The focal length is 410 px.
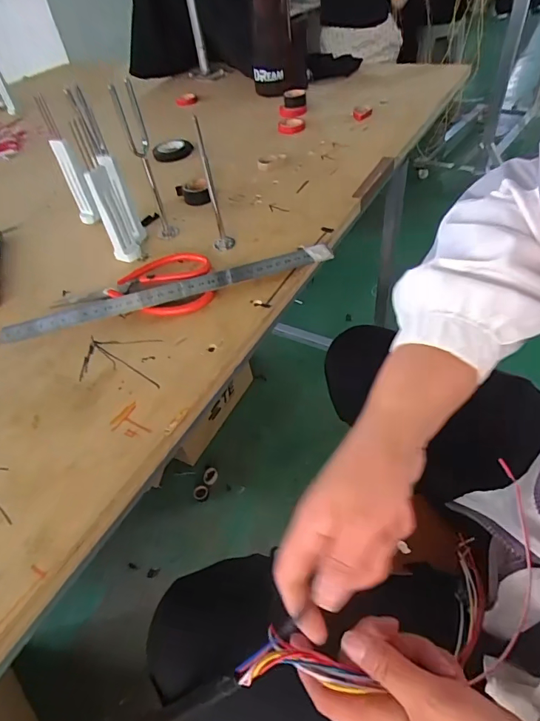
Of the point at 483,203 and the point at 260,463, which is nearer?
the point at 483,203

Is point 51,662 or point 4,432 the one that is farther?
point 51,662

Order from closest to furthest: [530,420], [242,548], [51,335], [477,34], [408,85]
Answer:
[51,335] → [530,420] → [408,85] → [242,548] → [477,34]

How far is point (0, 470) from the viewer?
29.9cm

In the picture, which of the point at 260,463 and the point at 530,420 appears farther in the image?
the point at 260,463

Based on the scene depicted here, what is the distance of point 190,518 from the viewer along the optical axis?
1.006 meters

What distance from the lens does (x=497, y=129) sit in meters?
2.154

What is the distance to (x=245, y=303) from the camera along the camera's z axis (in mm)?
391

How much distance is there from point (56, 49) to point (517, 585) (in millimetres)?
1676

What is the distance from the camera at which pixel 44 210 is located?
57.0cm

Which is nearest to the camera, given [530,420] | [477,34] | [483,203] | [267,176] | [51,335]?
[483,203]

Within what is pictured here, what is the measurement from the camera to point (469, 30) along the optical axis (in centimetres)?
182.6

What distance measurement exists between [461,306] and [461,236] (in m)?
0.057

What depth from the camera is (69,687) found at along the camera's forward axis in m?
0.777

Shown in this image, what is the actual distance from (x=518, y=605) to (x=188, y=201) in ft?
1.721

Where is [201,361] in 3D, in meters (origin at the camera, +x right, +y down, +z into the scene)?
(-0.058, 0.001, 0.352)

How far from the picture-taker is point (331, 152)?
591mm

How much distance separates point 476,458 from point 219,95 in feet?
2.651

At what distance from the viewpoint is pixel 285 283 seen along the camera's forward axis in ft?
1.342

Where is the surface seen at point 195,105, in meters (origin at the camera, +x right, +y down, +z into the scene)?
(-0.143, -0.492, 0.799)

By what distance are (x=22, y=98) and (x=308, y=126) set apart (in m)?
0.942

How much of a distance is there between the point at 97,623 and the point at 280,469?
515 millimetres

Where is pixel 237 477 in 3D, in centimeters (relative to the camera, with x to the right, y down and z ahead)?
(-8.5, 30.2, 106.7)
